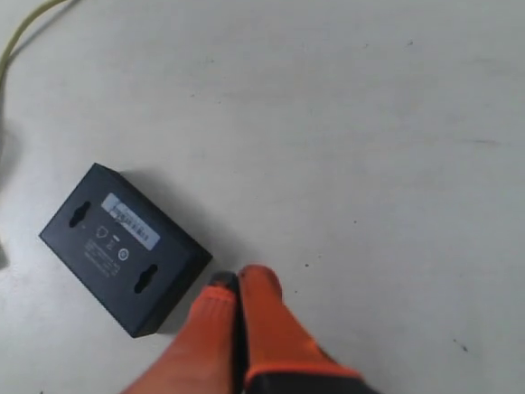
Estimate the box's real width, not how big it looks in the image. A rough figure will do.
Approximately 6 cm
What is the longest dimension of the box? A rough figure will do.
Approximately 9 cm
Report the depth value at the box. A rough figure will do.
Approximately 24 cm
